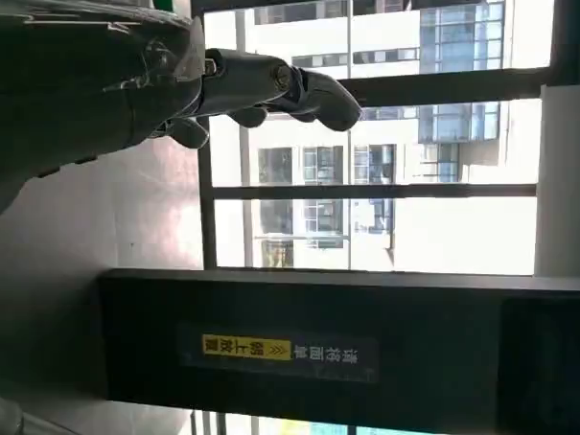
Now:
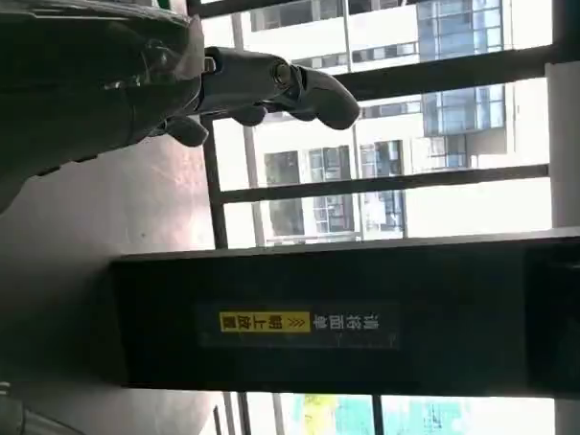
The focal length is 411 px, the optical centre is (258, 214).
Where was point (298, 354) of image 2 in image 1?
[278, 380]
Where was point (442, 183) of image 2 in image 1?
[432, 194]
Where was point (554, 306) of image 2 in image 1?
[528, 356]
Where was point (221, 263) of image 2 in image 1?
[210, 286]
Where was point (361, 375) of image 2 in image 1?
[336, 406]
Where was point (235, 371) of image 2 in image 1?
[214, 393]
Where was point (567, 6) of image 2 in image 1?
[567, 28]
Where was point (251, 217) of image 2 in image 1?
[241, 211]
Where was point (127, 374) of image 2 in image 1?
[108, 388]
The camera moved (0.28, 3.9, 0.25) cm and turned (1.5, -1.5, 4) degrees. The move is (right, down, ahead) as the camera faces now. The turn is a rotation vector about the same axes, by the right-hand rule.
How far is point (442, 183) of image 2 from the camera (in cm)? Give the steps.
Match in image 1: (432, 194)
Lens distortion: small
Without the rotation = (432, 194) rotated by (-1.5, 1.5, -4) degrees = (443, 192)
Disparity in y = 192 - 183 = 9 px, too small to triangulate
Depth by eye ~ 173.6 cm
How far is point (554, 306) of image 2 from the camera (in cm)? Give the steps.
Match in image 1: (528, 356)
Lens distortion: small
Without the rotation = (528, 356) rotated by (-1.5, 1.5, -4) degrees = (556, 351)
Disparity in y = 351 - 306 = 45 px
Pixels from centre = 351 - 214 = 137 px
Depth = (focal length * move down - pixels from centre * move ahead) / disparity = (411 * 3.9 - 137 * 0.25) / 45 = (1602.9 - 34.25) / 45 = 1568.65 / 45 = 34.9 cm
